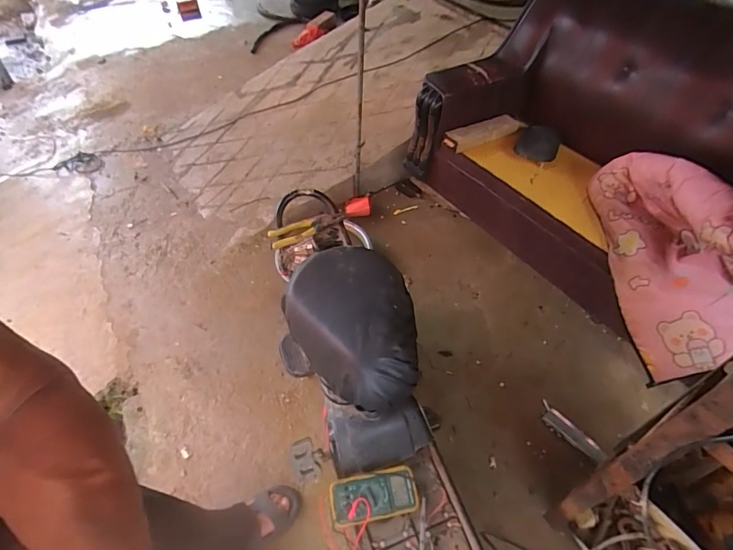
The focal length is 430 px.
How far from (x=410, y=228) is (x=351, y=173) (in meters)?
0.38

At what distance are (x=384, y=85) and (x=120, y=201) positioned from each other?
1.52 m

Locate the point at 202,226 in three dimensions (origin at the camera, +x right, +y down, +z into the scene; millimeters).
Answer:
(-775, -226, 2010)

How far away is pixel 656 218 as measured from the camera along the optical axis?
4.732ft

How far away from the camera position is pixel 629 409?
1.37 m

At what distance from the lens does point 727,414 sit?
0.54 meters

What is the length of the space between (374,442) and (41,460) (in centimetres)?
81.0

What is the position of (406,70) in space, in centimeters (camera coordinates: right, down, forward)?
(22.6, -114.5, 238.6)

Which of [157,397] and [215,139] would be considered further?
[215,139]

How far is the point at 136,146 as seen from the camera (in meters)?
2.51

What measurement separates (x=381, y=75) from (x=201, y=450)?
206.1cm

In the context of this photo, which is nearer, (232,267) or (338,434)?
(338,434)

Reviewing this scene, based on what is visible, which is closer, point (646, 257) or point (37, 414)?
point (37, 414)

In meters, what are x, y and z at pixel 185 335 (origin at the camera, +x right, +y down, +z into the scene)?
(-0.695, 0.233, 1.637)

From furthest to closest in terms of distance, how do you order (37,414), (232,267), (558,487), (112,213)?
(112,213) > (232,267) > (558,487) > (37,414)

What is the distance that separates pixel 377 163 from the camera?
6.763 feet

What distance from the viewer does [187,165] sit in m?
2.33

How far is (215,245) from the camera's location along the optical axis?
1.93 meters

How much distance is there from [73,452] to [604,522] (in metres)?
1.25

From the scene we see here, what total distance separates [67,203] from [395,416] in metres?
2.13

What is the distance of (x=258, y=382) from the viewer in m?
1.48

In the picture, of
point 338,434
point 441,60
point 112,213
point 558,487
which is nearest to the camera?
point 338,434

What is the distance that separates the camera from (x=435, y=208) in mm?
2038
